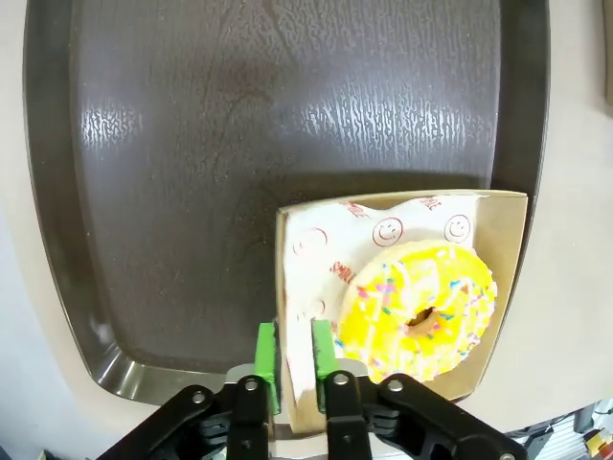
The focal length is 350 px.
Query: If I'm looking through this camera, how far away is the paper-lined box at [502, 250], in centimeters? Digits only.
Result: 17
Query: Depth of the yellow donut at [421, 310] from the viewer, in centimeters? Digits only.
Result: 18
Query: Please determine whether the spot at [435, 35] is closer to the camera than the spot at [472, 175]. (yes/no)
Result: yes
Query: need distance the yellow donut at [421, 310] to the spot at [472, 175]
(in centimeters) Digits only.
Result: 8
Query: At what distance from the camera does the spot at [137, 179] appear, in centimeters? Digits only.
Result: 18
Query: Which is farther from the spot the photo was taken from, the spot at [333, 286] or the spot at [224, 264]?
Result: spot at [224, 264]
